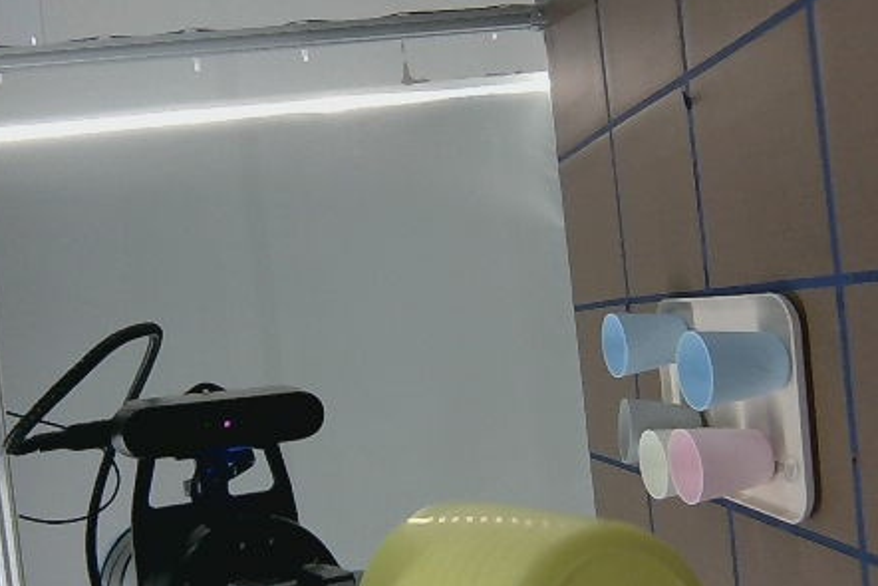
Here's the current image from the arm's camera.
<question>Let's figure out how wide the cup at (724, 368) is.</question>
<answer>6.5 centimeters.</answer>
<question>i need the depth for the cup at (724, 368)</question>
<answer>85.1 centimeters.</answer>
